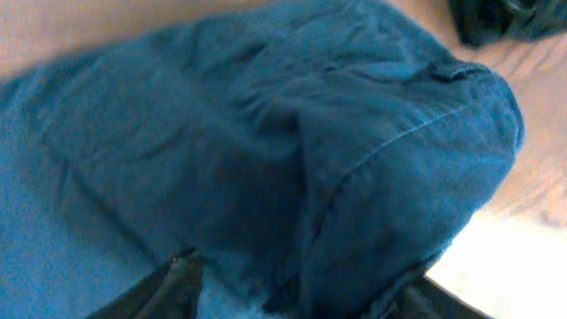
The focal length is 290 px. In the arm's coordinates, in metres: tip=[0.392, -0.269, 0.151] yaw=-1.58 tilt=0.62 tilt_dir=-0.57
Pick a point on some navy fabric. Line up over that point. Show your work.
Navy fabric: pixel (278, 136)
Going straight down, the gripper lands at: (227, 216)
Error right in the image ≈ 0.035 m
Error up in the image ≈ 0.057 m
Image right, in the arm's axes = (cos(yaw), sin(yaw)) = (cos(-1.58), sin(-1.58)) = (-0.009, -1.000)
Image up, in the arm's axes = (-sin(yaw), cos(yaw)) = (1.000, -0.009)
Move = error right × image right + error up × image up = 0.035 × (-0.009, -1.000) + 0.057 × (1.000, -0.009) = (0.057, -0.036) m
Target = tip + move = (0.392, -0.269) + (0.057, -0.036) = (0.449, -0.305) m
Distance to move = √(0.057² + (-0.036)²) = 0.067 m
Lined up before moving (within 0.02 m)? 0.067 ≥ 0.02, so no
